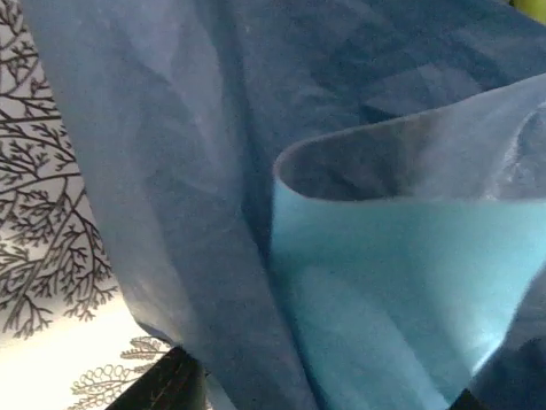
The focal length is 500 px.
distance camera point (24, 45)
[centimetres] Just the number. -> 8.7
From point (24, 45), how far is point (209, 230)? [centimetres] Just the number. -> 4.5
Which is further into the scene, point (71, 306) or point (187, 374)? -> point (71, 306)
Along the viewing direction, how far away is point (94, 245)? [centimetres] Just the number. -> 10.4
Report the depth value at point (243, 278). [centimetres] Just the number. -> 8.7
Judging from the image, how far is point (243, 278) from point (71, 306)? [centimetres] Just the number. -> 4.0
How far does point (209, 230) lie from the point of view of this shot? [centimetres] Just the number. -> 8.8
